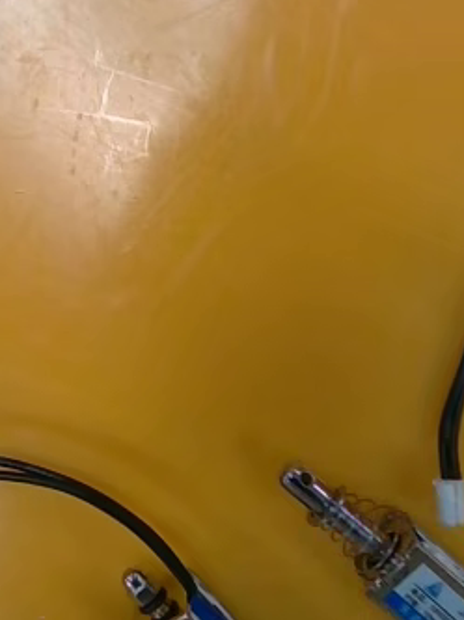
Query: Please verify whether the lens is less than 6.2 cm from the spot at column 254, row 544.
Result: No
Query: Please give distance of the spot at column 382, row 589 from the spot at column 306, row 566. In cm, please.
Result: Approximately 1.6 cm
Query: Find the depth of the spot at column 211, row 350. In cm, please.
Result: Approximately 13.3 cm
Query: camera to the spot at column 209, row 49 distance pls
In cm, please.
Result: Approximately 12.4 cm
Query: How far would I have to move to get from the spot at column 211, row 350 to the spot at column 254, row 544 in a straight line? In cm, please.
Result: Approximately 3.9 cm
